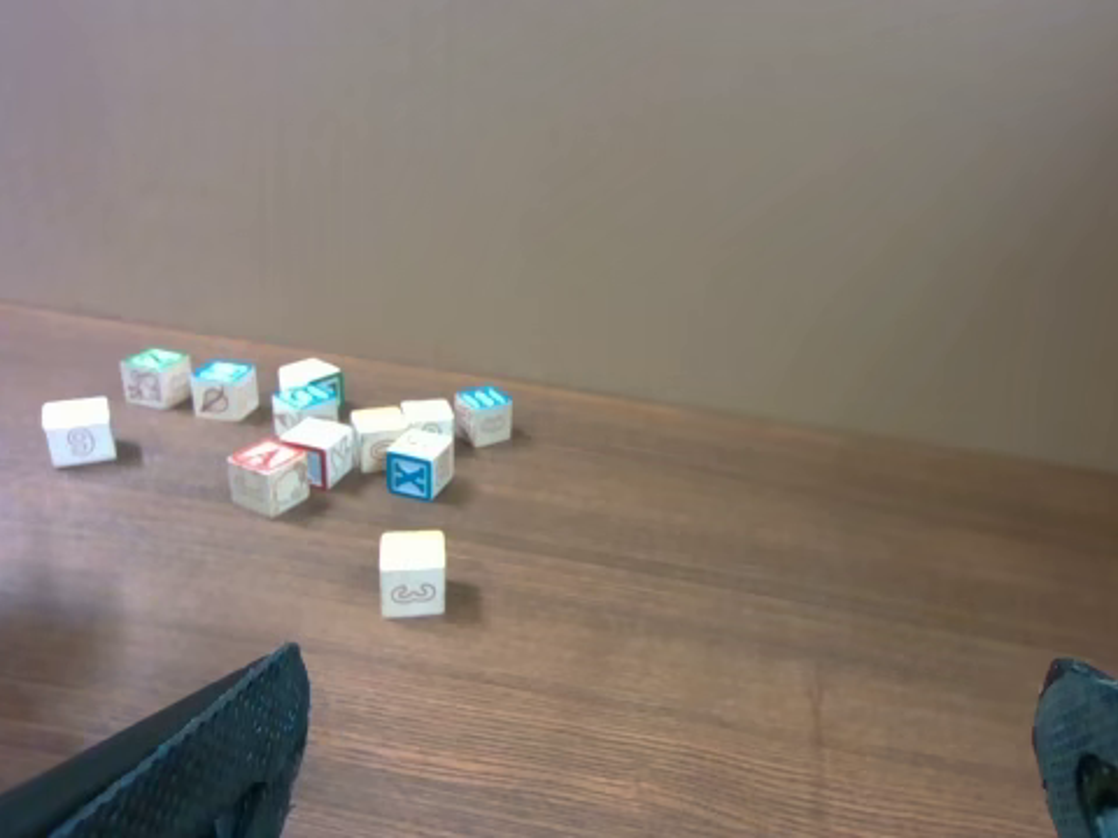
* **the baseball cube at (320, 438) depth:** 45.1 cm.
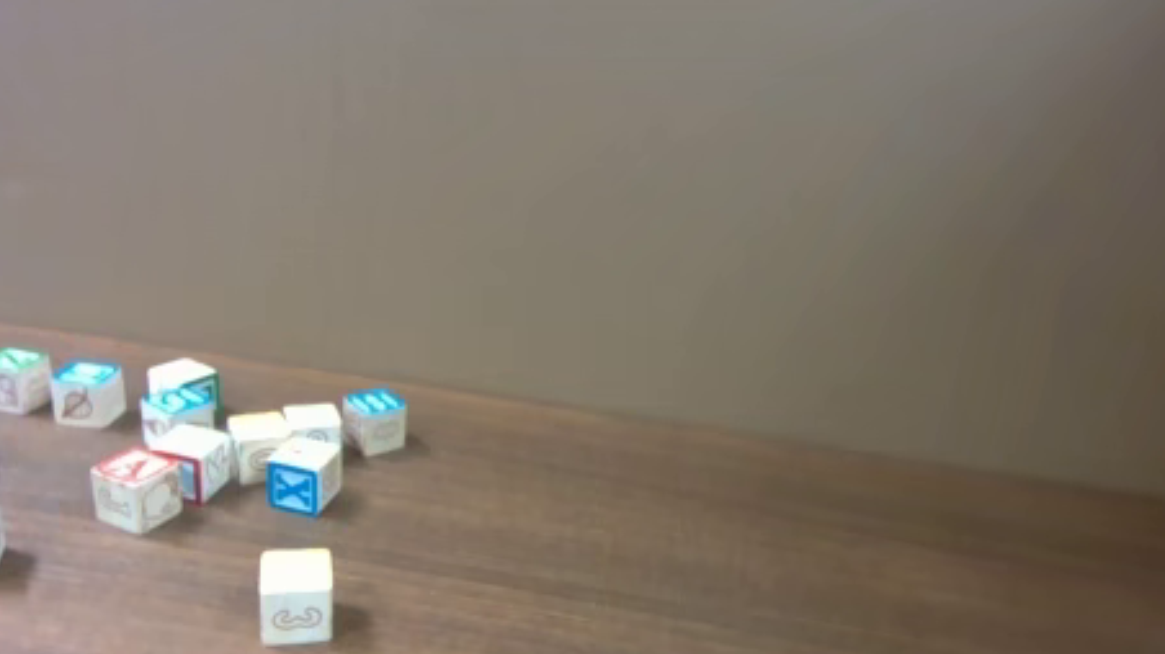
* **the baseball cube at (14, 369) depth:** 50.9 cm.
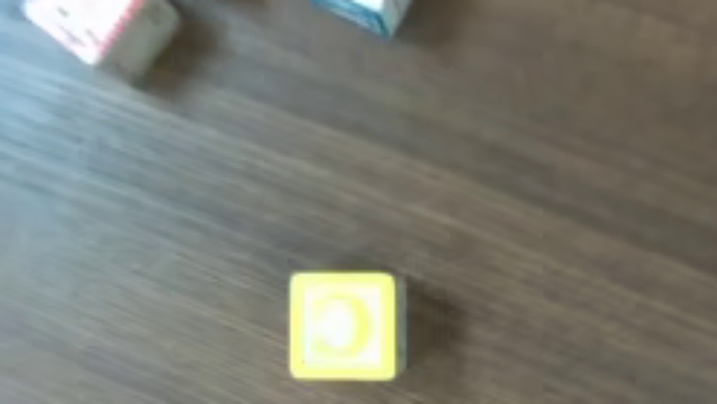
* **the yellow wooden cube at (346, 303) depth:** 26.5 cm.
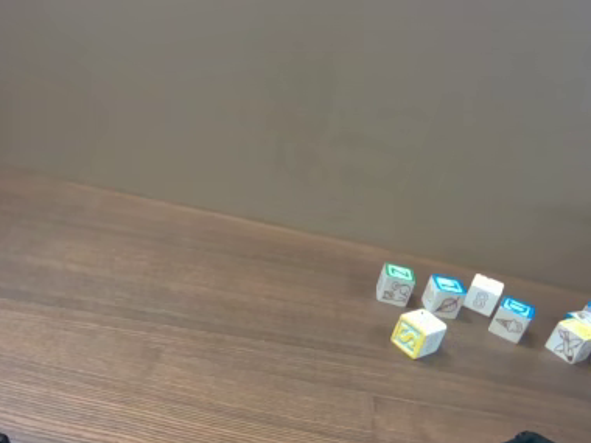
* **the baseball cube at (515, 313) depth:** 48.3 cm.
